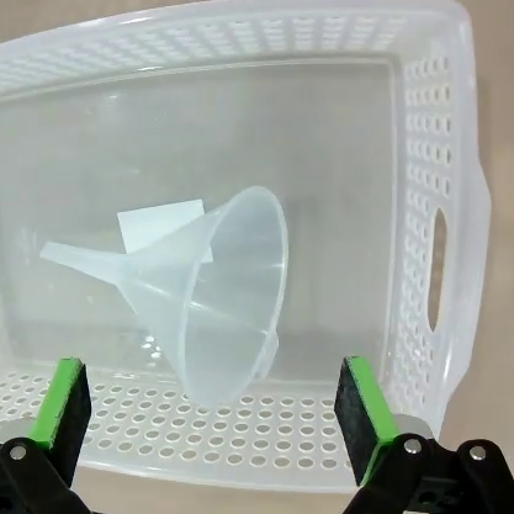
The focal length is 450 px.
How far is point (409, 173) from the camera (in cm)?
20.7
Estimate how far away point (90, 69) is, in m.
0.215
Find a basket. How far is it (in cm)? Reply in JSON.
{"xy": [332, 101], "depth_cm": 21.1}
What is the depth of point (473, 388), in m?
0.240
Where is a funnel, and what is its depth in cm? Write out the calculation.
Position in the image: (208, 306)
Edges: (163, 238), (209, 406)
Span in the image = √((209 - 163)² + (406 - 238)²) = 174 px
True span ≈ 10.1 cm
Distance = focal length × true span / span in the image = 450 × 10.1 / 174 = 26.1 cm
